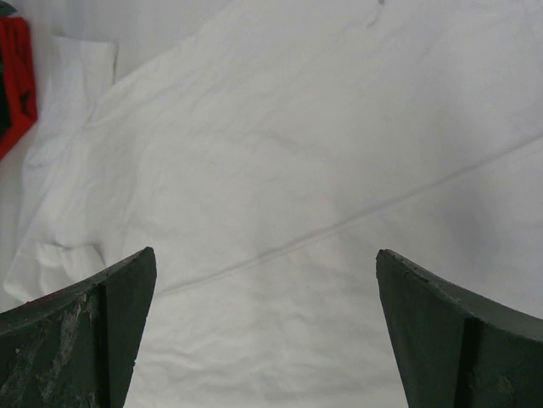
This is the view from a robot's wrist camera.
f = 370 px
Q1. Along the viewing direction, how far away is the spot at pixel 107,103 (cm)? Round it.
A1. Around 42 centimetres.

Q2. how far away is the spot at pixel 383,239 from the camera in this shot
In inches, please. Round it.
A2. Around 9 inches.

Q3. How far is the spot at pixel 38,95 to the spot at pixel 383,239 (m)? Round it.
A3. Around 0.54 metres.

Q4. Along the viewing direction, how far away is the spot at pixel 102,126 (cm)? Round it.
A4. Around 43 centimetres.

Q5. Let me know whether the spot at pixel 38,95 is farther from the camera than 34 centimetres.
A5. Yes.

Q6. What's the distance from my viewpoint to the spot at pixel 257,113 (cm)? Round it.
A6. Around 30 centimetres.

